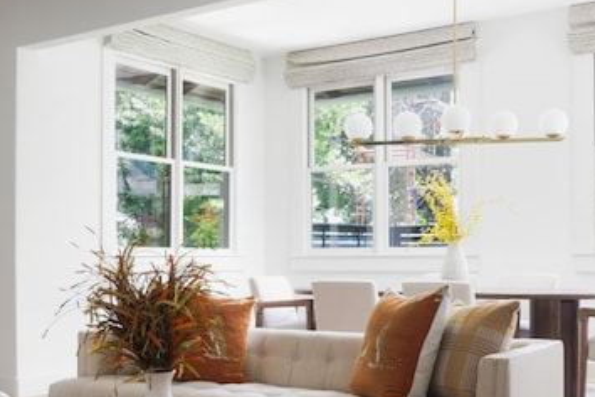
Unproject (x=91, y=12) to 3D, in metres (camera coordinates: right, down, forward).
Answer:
(-1.29, -1.16, 5.29)

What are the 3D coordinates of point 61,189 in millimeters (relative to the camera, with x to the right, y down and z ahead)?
(-1676, -67, 5885)

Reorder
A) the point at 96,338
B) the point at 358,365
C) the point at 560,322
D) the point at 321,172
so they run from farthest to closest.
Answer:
the point at 321,172 > the point at 560,322 > the point at 358,365 > the point at 96,338

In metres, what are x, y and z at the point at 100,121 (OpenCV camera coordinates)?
(-1.47, -0.57, 6.23)

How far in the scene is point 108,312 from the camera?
2293mm

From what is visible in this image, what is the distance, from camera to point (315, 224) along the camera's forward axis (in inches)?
310

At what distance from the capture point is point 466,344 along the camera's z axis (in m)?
3.10

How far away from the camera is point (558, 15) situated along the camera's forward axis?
21.8 ft

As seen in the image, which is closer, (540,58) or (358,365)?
(358,365)

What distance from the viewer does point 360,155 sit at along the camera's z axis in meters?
7.70

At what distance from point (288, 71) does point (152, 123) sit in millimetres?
1632

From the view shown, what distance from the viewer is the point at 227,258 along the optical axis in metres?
7.54

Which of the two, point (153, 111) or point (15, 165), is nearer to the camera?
point (15, 165)

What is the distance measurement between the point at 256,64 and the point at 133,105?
5.51 feet

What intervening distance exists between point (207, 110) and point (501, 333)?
486cm

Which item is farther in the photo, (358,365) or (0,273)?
(0,273)

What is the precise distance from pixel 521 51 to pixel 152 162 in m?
3.06

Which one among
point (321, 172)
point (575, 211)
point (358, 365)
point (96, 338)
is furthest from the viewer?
point (321, 172)

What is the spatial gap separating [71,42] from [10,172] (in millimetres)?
972

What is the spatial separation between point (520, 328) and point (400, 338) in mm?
2618

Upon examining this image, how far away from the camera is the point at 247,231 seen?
7816 millimetres

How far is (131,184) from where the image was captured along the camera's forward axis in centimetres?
661

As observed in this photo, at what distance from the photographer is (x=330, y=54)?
7664 mm
